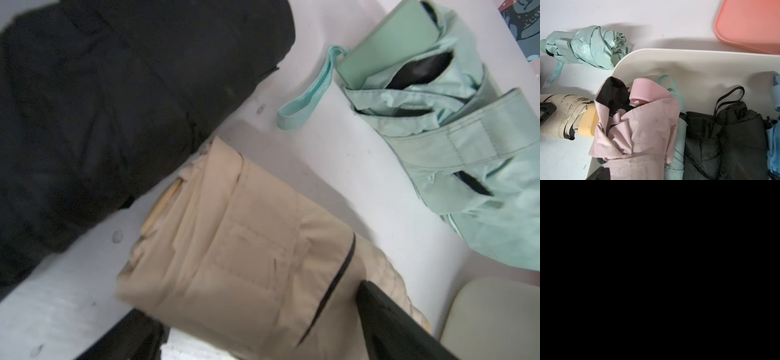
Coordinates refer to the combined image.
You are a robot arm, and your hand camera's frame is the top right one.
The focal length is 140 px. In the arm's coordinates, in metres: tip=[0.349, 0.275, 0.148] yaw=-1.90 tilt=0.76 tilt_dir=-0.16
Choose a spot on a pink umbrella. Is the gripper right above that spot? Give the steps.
Pink umbrella: pixel (639, 135)
Spot straight below the gripper: (680, 158)
Error right in the picture ~ -0.036 m
Error up in the picture ~ 0.024 m
Picture right, in the arm's axes = (cos(yaw), sin(yaw)) = (cos(-1.90), sin(-1.90)) = (-0.323, -0.946)
Picture up, in the arm's axes = (-sin(yaw), cos(yaw)) = (0.946, -0.323)
Move = error right * picture right + error up * picture up = -0.036 * (-0.323, -0.946) + 0.024 * (0.946, -0.323) = (0.034, 0.026) m
Goal = tip + move = (0.349, 0.275) + (0.034, 0.026) = (0.383, 0.301) m
Distance to move = sqrt(0.034**2 + 0.026**2) = 0.043 m
Lined up (within 0.02 m)? 0.043 >= 0.02, so no
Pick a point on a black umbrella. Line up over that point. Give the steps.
Black umbrella: pixel (728, 143)
Spot straight below the gripper: (680, 158)
Error right in the picture ~ 0.057 m
Error up in the picture ~ 0.016 m
Picture right, in the arm's axes = (cos(yaw), sin(yaw)) = (cos(-1.90), sin(-1.90)) = (-0.323, -0.946)
Picture up, in the arm's axes = (-sin(yaw), cos(yaw)) = (0.946, -0.323)
Move = error right * picture right + error up * picture up = 0.057 * (-0.323, -0.946) + 0.016 * (0.946, -0.323) = (-0.003, -0.059) m
Goal = tip + move = (0.349, 0.275) + (-0.003, -0.059) = (0.346, 0.216) m
Distance to move = sqrt((-0.003)**2 + (-0.059)**2) = 0.059 m
Lined up already (within 0.02 m)? 0.059 >= 0.02, so no
